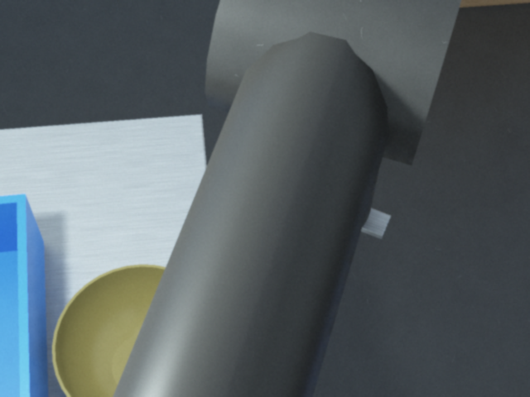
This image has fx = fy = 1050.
what depth is pixel column 162, row 173 at
[meters]
=> 1.25 meters
Need depth of pixel column 195, row 175 from the camera. [meters]
=> 1.25 meters
depth of pixel column 416, row 26
[meters]
=> 0.48 meters
Estimate the camera's range to pixel column 432, row 289. [meters]
=> 2.14 meters
Report the depth value at pixel column 182, row 341. [meters]
=> 0.39 meters
Work out how far pixel column 421, row 360 is from the camera's viewpoint. [meters]
=> 2.07 meters
I want to know how far pixel column 450, row 51 is from the camera. [meters]
=> 2.41 meters
